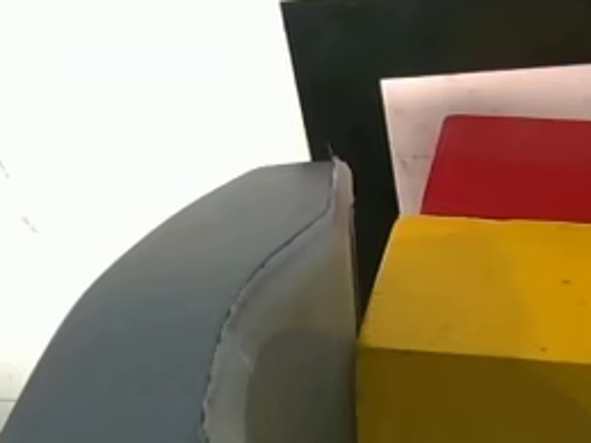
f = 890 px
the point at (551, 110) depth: 7.0 in.
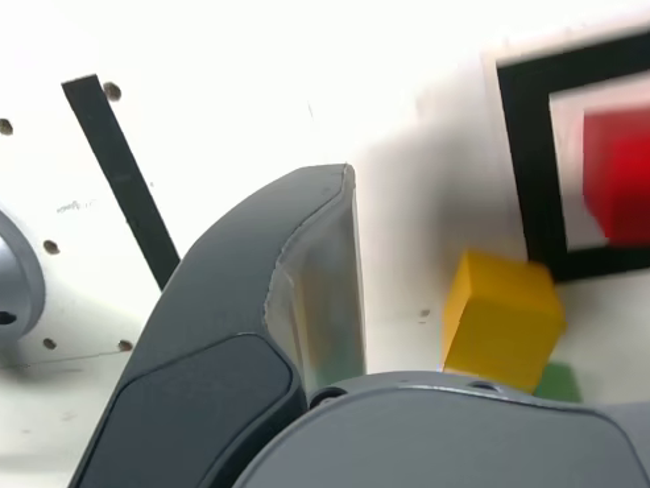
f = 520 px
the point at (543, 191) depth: 8.6 in.
